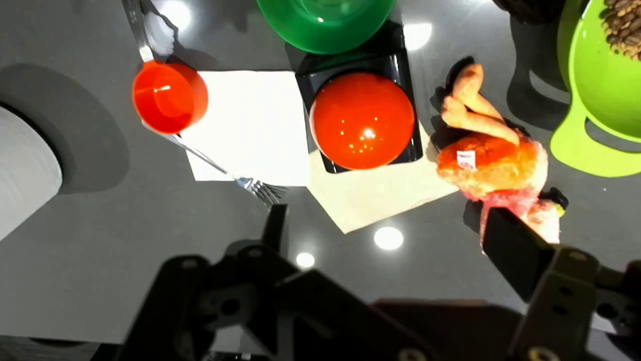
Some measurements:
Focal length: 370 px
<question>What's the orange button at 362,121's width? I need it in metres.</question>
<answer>About 0.089 m.</answer>
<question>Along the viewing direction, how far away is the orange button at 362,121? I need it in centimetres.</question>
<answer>I'd estimate 29.3 cm.</answer>
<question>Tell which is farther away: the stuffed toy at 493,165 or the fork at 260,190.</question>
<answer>the fork</answer>
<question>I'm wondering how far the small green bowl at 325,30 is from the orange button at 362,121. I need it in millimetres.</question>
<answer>~110 mm</answer>
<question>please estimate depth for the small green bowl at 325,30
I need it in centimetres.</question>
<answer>34.4 cm or so.</answer>
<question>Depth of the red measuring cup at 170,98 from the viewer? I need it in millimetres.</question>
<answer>About 419 mm from the camera.</answer>
